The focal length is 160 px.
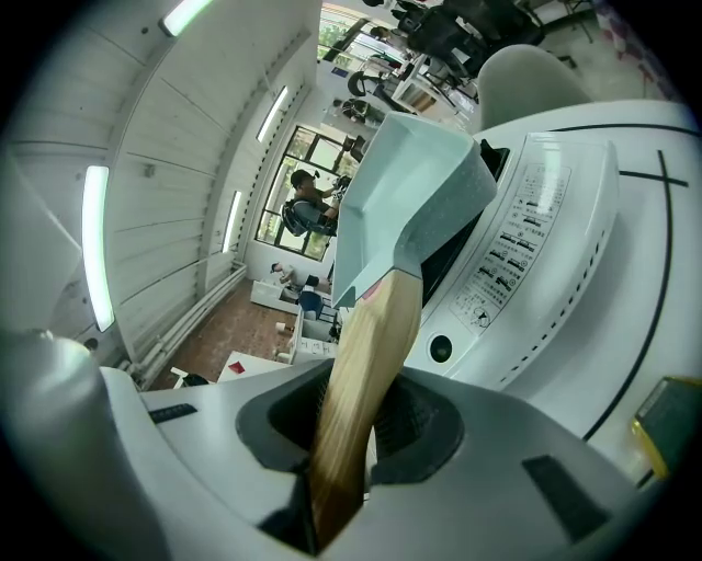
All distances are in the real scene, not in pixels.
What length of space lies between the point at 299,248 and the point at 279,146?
3066mm

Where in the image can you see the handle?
(372, 341)

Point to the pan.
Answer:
(408, 193)

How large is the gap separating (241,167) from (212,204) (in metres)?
1.22

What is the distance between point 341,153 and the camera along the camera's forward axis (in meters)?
4.19

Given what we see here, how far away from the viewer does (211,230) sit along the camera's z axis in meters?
2.37

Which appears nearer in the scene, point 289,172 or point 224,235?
point 224,235

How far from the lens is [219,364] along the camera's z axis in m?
2.00

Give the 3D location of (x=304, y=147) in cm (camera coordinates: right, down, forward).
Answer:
(-138.2, -383.7, 391.4)

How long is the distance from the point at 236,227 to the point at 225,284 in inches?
61.91

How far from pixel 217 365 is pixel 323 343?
1.76m

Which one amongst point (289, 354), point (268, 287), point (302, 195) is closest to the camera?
point (302, 195)

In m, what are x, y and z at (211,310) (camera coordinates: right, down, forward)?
(-3.009, 0.638, 2.880)

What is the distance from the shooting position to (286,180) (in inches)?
163.58

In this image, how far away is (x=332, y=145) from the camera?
404.7cm

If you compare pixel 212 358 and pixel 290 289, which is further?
pixel 290 289

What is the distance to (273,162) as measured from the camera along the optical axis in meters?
3.82

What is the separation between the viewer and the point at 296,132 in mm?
3678

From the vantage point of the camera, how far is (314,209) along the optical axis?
63.99 inches
